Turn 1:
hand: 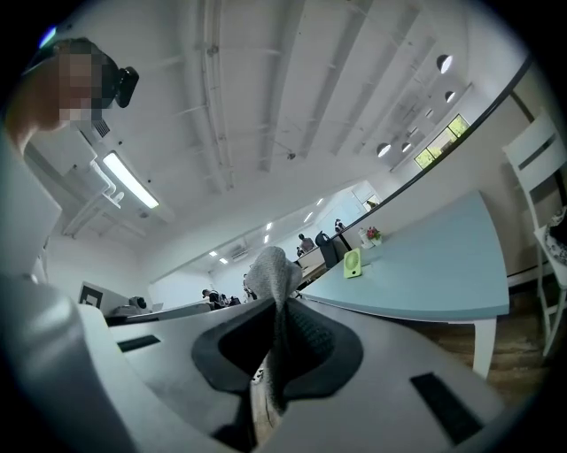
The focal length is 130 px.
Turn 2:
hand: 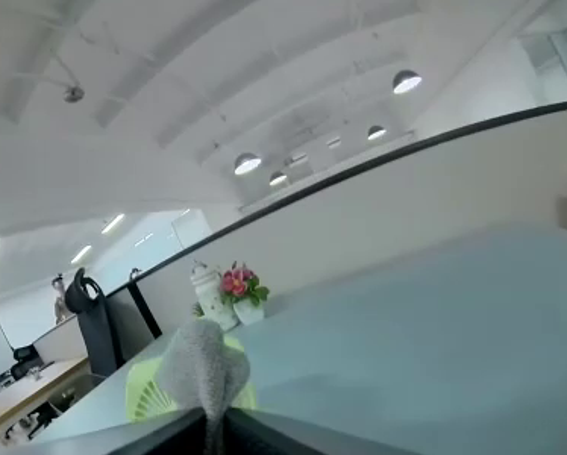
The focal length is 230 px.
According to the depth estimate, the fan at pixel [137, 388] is 15 centimeters from the camera.
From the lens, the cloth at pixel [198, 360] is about 9 centimeters away.
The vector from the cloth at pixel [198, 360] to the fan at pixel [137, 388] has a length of 14 centimeters.
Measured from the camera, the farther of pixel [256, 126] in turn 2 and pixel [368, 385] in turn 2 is pixel [256, 126] in turn 2.
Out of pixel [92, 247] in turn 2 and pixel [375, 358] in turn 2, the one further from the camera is pixel [92, 247] in turn 2.
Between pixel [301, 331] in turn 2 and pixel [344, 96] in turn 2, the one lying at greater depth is pixel [344, 96] in turn 2.
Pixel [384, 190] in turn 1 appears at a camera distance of 460 centimeters.
